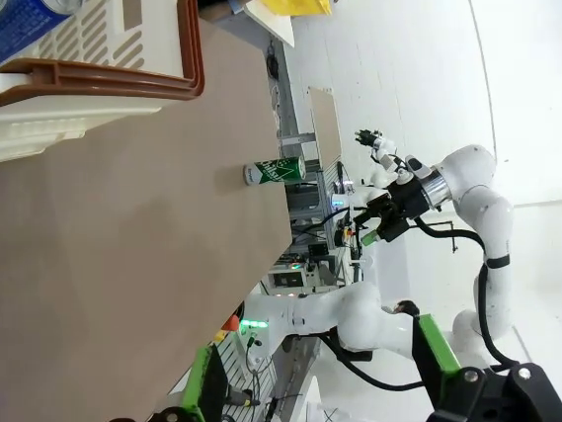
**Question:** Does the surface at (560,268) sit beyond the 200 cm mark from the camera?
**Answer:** Yes.

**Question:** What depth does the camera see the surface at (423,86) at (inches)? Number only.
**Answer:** 159.9

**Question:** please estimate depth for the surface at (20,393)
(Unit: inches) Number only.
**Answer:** 9.4

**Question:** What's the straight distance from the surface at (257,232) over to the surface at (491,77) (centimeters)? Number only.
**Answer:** 428.8

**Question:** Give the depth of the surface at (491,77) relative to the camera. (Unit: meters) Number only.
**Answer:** 3.714

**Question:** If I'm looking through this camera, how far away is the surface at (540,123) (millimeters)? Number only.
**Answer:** 3516

